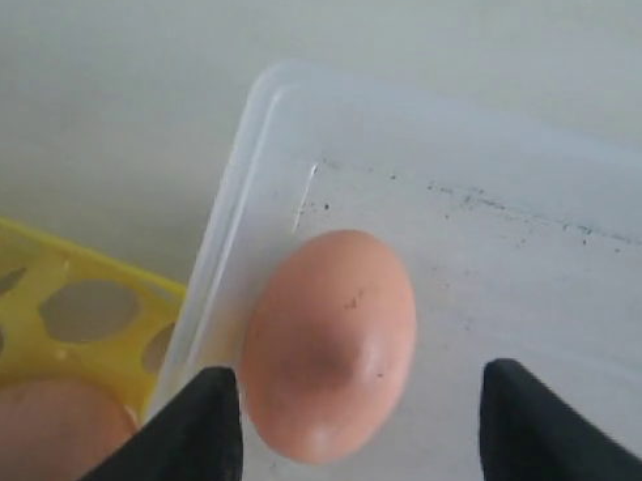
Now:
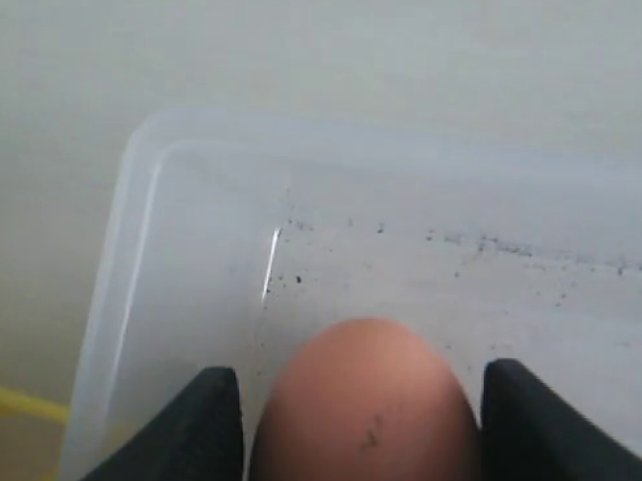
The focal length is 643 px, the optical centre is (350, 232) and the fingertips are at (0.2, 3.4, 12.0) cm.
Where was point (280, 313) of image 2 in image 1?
[308, 231]
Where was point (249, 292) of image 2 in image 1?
[286, 212]
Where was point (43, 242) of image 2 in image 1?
[112, 156]
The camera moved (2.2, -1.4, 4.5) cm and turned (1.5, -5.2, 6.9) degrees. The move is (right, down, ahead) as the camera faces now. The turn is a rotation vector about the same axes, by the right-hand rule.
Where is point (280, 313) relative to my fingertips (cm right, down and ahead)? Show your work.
In image 1: (308, 231)
Lens distortion: small
Corrected for the turn = (308, 231) rotated by (-1.5, 5.2, -6.9) degrees = (367, 249)
Disparity in x = 367 - 280 = 87 px
Pixels from centre = 367 - 350 = 17 px
Depth = (focal length · move right - pixels from centre · move ahead) / disparity = (643 · 2.2 - 17 · 4.5) / 87 = (1414.6 - 76.5) / 87 = 1338.1 / 87 = 15.4 cm
Right of the camera = (x - centre x) · depth / focal length = (280 - 350) · 15.4 / 643 = -1.7 cm
Down from the camera = (y - centre y) · depth / focal length = (313 - 232) · 15.4 / 643 = 1.9 cm
Offset = (right, down, depth) - fingertips = (-1.7, 1.9, 15.4) - (0.2, 3.4, 12.0) = (-1.9, -1.5, 3.4) cm
Between the fingers? no
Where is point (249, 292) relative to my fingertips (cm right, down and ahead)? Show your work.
In image 1: (286, 212)
Lens distortion: small
Corrected for the turn = (286, 212) rotated by (-1.5, 5.2, -6.9) degrees = (344, 233)
Disparity in x = 344 - 249 = 95 px
Pixels from centre = 344 - 350 = -6 px
Depth = (focal length · move right - pixels from centre · move ahead) / disparity = (643 · 2.2 - (-6) · 4.5) / 95 = (1414.6 - (-27)) / 95 = 1441.6 / 95 = 15.2 cm
Right of the camera = (x - centre x) · depth / focal length = (249 - 350) · 15.2 / 643 = -2.4 cm
Down from the camera = (y - centre y) · depth / focal length = (292 - 232) · 15.2 / 643 = 1.4 cm
Offset = (right, down, depth) - fingertips = (-2.4, 1.4, 15.2) - (0.2, 3.4, 12.0) = (-2.6, -2.0, 3.2) cm
Between the fingers? no
